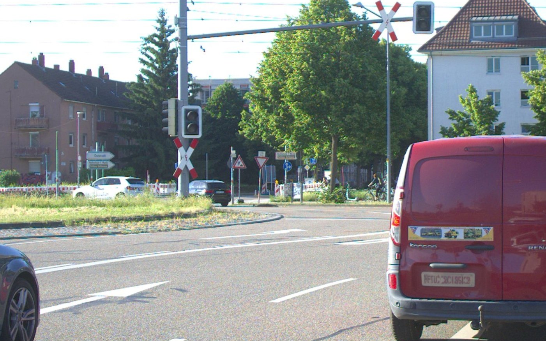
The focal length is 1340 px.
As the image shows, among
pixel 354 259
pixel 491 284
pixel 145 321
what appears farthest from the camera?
pixel 354 259

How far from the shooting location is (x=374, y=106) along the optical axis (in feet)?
229

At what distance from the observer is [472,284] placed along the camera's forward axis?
34.1 feet

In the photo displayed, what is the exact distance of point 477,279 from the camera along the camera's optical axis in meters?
10.3

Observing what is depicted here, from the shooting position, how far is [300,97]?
233 ft

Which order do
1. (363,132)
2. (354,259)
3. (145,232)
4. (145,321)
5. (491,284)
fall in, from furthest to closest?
1. (363,132)
2. (145,232)
3. (354,259)
4. (145,321)
5. (491,284)

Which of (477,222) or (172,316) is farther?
(172,316)

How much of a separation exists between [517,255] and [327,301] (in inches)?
187

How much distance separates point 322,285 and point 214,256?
4.60 metres

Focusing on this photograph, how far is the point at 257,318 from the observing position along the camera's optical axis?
13.1m

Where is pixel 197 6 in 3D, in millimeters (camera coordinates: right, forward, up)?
(-2302, 41001, 5008)

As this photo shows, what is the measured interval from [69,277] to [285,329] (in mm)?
5541

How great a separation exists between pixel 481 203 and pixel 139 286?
6.67m

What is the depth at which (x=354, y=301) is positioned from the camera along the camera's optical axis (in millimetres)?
14691

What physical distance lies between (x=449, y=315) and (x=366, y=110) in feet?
197

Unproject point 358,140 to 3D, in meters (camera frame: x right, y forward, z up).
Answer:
(4.84, 75.82, 1.70)

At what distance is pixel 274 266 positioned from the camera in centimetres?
1928

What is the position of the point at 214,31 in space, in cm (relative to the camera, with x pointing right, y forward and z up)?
(-179, 4105, 424)

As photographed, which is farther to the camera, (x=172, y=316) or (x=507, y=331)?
(x=172, y=316)

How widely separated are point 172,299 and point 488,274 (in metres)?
5.25

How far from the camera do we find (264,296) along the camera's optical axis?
49.8ft

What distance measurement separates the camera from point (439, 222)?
1044 centimetres

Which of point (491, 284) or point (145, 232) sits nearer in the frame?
point (491, 284)
